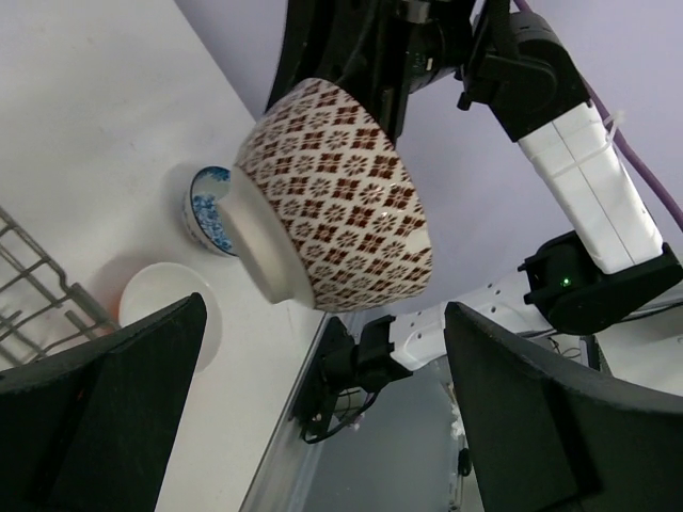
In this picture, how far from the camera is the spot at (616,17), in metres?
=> ~0.532 metres
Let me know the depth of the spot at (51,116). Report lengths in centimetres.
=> ~42.0 centimetres
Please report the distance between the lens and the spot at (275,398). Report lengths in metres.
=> ~0.556 metres
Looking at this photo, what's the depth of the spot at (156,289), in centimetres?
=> ~43.4 centimetres
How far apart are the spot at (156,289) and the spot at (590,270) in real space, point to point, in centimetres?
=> ~44.1 centimetres
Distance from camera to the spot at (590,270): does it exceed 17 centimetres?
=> yes
